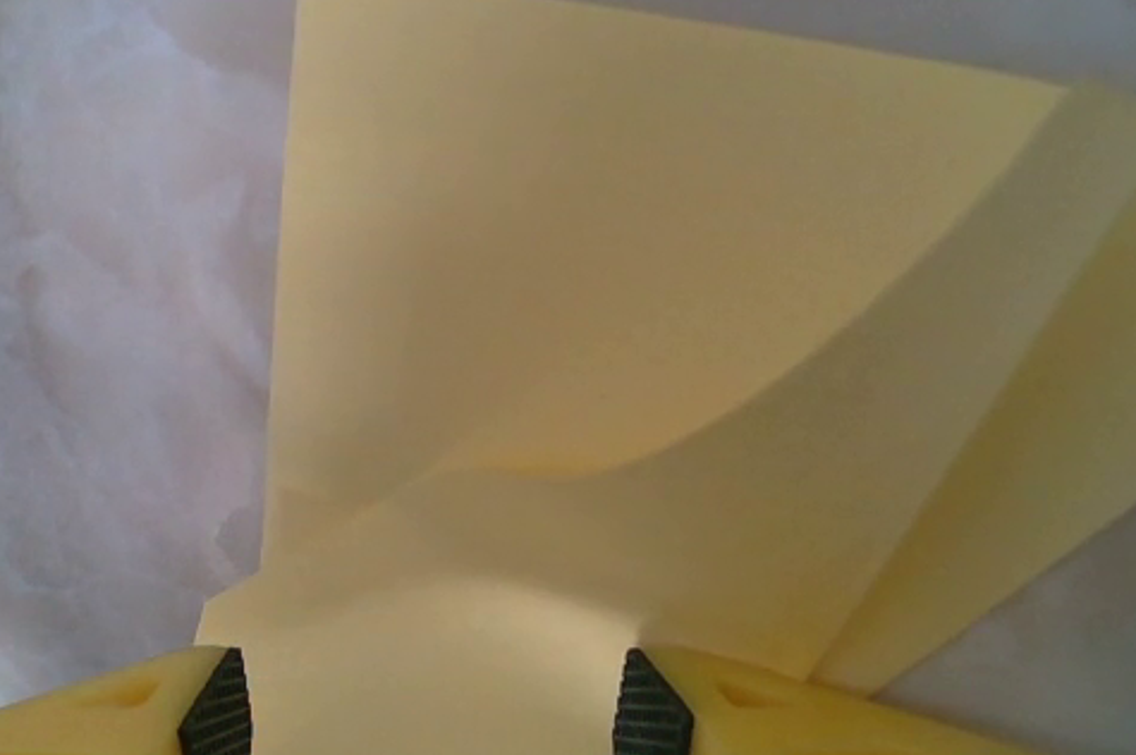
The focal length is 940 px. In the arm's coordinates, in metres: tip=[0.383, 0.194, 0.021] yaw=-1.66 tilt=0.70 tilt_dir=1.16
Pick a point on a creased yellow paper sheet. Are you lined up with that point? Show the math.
Creased yellow paper sheet: at (661, 304)
Where the gripper would land, going straight down: (499, 648)
Error right in the image ≈ 0.016 m
Error up in the image ≈ 0.040 m
Image right, in the arm's axes = (cos(yaw), sin(yaw)) = (cos(-1.66), sin(-1.66)) = (-0.089, -0.996)
Image up, in the arm's axes = (-sin(yaw), cos(yaw)) = (0.996, -0.089)
Move = error right × image right + error up × image up = 0.016 × (-0.089, -0.996) + 0.040 × (0.996, -0.089) = (0.038, -0.019) m
New position = tip + move = (0.383, 0.194) + (0.038, -0.019) = (0.421, 0.175) m
Length of the move = √(0.038² + (-0.019)²) = 0.042 m
Lined up (within 0.02 m)? 0.042 ≥ 0.02, so no
